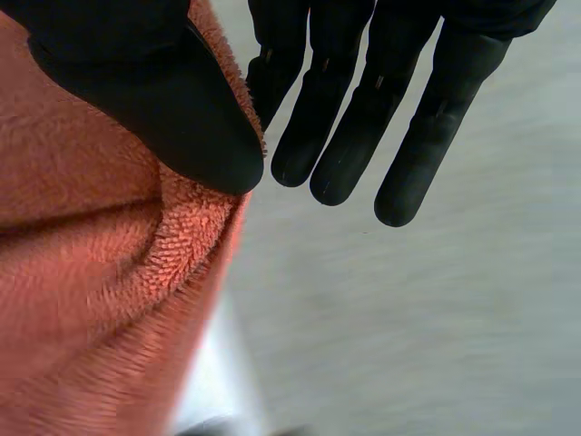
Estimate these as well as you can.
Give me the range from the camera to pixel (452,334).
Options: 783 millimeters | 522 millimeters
522 millimeters
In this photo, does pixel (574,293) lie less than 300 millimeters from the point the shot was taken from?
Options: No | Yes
No
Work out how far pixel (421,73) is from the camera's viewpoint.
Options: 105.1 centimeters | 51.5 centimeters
51.5 centimeters
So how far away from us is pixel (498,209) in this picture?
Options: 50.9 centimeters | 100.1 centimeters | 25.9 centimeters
50.9 centimeters
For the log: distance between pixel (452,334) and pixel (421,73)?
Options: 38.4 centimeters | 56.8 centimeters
38.4 centimeters
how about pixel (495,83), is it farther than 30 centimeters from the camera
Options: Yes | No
Yes
